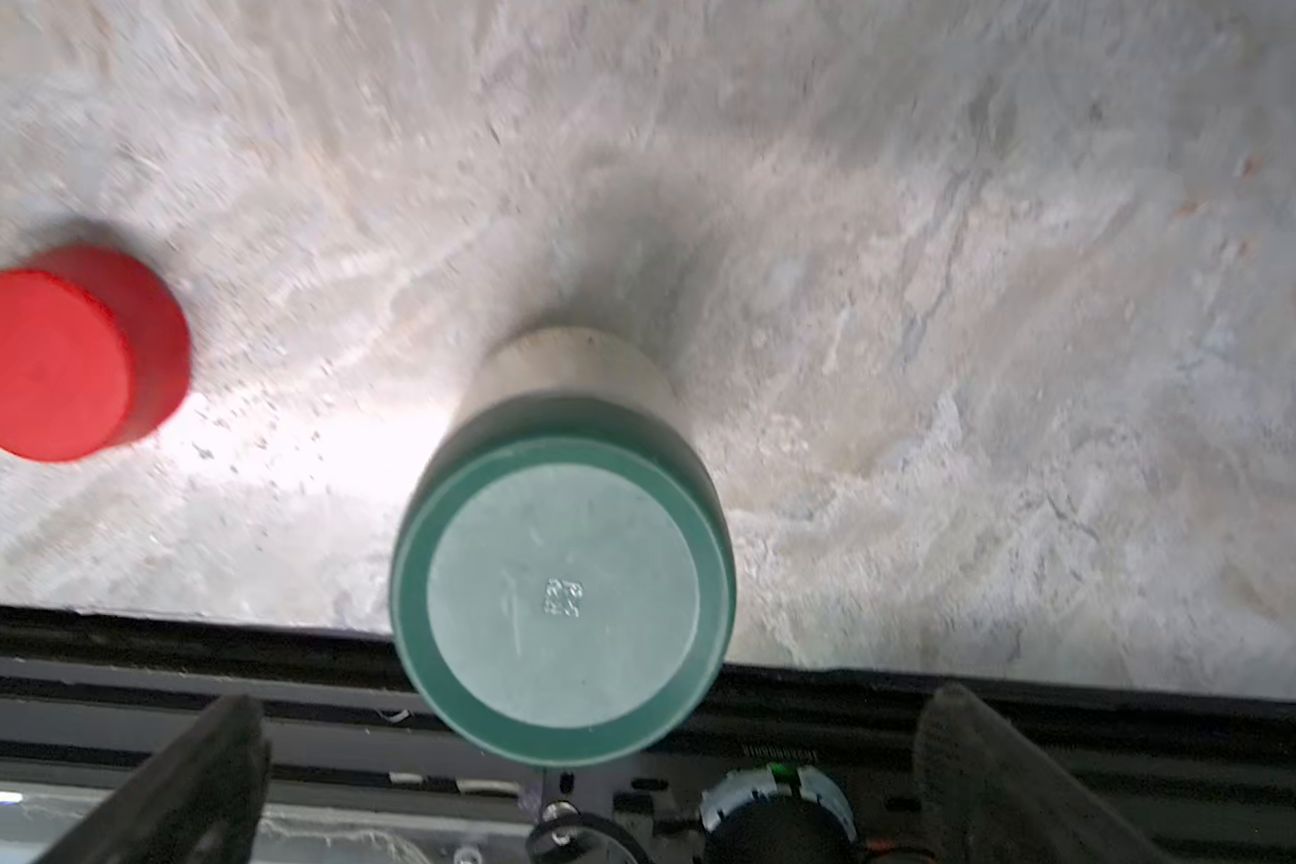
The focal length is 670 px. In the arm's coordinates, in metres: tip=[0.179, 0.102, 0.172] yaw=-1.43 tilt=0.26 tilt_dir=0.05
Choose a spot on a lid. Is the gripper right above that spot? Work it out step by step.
Lid: at (562, 591)
Going straight down, the gripper lands at: (576, 534)
Gap right in the picture ≈ -0.003 m
Gap up in the picture ≈ -0.013 m
Picture right, in the arm's axes = (cos(yaw), sin(yaw)) = (cos(-1.43), sin(-1.43)) = (0.140, -0.990)
Picture up, in the arm's axes = (-sin(yaw), cos(yaw)) = (0.990, 0.140)
Move = gap right × picture right + gap up × picture up = -0.003 × (0.140, -0.990) + (-0.013) × (0.990, 0.140) = (-0.013, 0.001) m
New position = tip + move = (0.179, 0.102) + (-0.013, 0.001) = (0.166, 0.103) m
Distance to move = √((-0.013)² + 0.001²) = 0.013 m
Lined up (within 0.02 m)? 0.013 < 0.02, so yes
